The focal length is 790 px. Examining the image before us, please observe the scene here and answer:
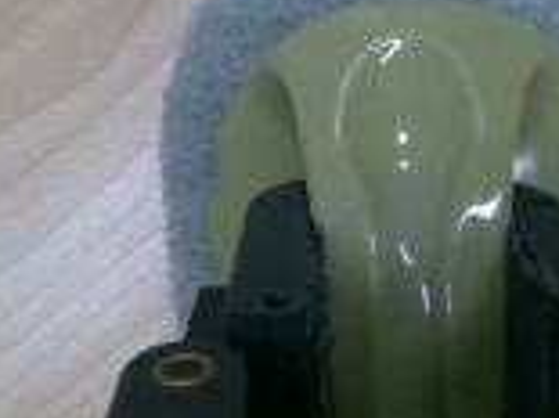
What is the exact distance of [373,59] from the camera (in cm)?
9.6

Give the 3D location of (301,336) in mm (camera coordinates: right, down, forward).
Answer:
(2, 12, 75)

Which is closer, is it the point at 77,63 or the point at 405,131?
the point at 405,131

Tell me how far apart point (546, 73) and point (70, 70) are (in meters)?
0.104

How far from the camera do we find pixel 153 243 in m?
0.166

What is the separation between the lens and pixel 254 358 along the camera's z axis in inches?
3.00

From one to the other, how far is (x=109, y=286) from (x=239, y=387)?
0.336 ft

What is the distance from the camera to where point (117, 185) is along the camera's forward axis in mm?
167

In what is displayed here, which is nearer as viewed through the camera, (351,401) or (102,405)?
(351,401)

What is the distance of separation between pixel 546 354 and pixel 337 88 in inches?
1.59

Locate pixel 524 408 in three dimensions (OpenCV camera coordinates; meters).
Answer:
(0.026, 0.021, 0.082)

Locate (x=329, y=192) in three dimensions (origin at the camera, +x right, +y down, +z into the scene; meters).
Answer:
(0.006, -0.002, 0.093)

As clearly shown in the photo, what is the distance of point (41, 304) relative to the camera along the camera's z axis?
169mm

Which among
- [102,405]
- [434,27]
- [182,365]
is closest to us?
[182,365]

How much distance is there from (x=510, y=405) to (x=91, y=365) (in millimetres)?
104

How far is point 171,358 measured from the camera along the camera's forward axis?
7.5cm

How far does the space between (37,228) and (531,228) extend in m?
0.114

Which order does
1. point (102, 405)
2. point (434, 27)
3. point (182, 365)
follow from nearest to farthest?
point (182, 365) < point (434, 27) < point (102, 405)

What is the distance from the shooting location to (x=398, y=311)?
0.289ft

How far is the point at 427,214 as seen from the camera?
0.089 metres

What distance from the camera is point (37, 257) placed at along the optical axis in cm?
16.9

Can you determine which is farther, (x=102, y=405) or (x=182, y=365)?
(x=102, y=405)
